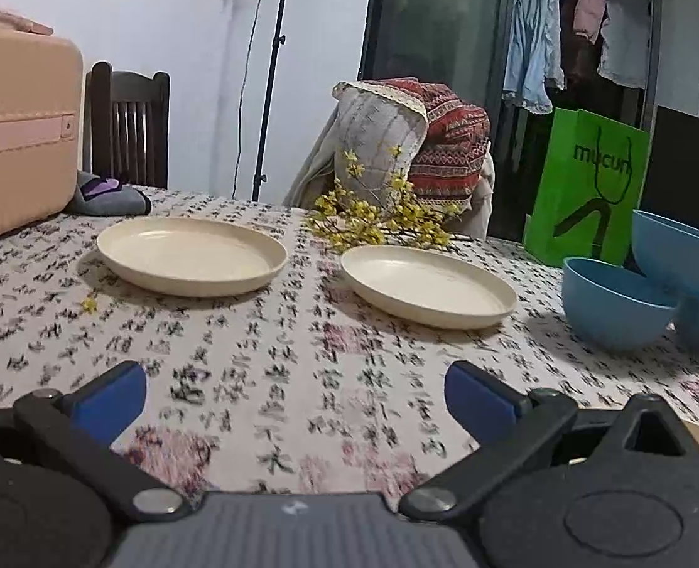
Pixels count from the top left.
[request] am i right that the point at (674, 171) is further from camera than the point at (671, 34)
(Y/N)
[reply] N
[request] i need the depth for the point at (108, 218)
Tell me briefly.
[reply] I'd estimate 569 mm.
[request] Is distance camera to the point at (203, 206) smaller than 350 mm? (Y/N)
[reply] N
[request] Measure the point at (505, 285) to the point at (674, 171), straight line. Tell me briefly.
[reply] It's about 477 mm.
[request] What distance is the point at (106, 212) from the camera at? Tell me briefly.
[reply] The camera is 580 mm from the point at (106, 212).
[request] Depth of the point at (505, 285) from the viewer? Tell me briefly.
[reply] Estimated at 515 mm.
